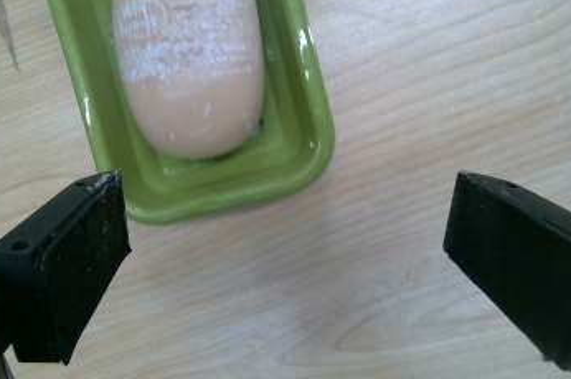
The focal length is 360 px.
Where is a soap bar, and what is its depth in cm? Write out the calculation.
Location: (187, 33)
Edge pixels: (121, 71), (263, 71)
Apparent span = 263 - 121 = 142 px
Physical span ~ 5.1 cm
Depth = focal length * physical span / apparent span = 360 * 5.1 / 142 = 12.9 cm
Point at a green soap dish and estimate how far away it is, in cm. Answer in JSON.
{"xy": [177, 190], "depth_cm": 15.4}
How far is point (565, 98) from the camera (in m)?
0.15
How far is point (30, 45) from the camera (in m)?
0.17
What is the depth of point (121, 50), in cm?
12.9
